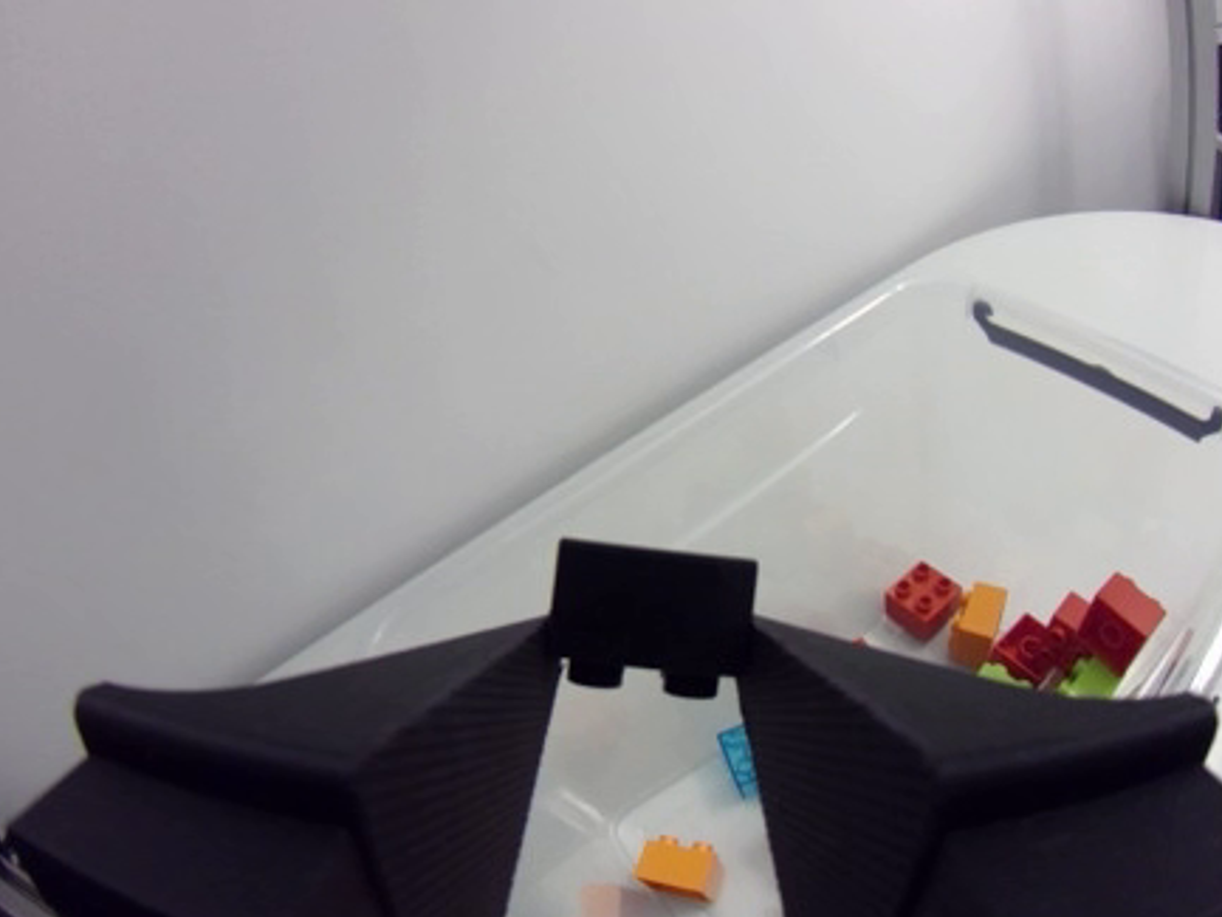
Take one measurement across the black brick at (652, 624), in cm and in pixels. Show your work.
Physical size ≈ 1.9 cm
Opposite edges: (648, 667), (661, 552)
Size in the image = √((661 - 648)² + (667 - 552)²) = 116 px
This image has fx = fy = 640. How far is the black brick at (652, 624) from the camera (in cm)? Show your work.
Distance from the camera = focal length × physical size / size in the image = 640 × 1.9 / 116 = 10.5 cm
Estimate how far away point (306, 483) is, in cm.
40.6
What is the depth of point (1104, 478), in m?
0.218
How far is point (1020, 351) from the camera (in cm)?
23.3
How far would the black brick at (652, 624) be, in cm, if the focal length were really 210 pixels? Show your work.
Distance from the camera = focal length × physical size / size in the image = 210 × 1.9 / 116 = 3.4 cm
